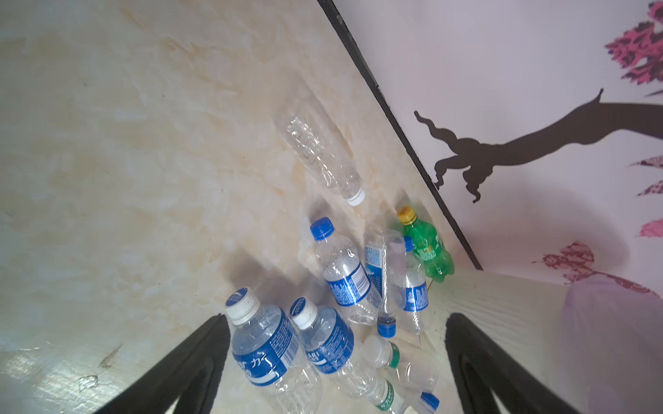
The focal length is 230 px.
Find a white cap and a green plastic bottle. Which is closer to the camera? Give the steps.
White cap: at (302, 309), depth ≈ 28.2 cm
Green plastic bottle: at (431, 252), depth ≈ 41.6 cm
Depths: 28.2 < 41.6
Closer to the camera: white cap
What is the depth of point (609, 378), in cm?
27.3
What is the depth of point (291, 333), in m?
0.265
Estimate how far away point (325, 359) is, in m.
0.286
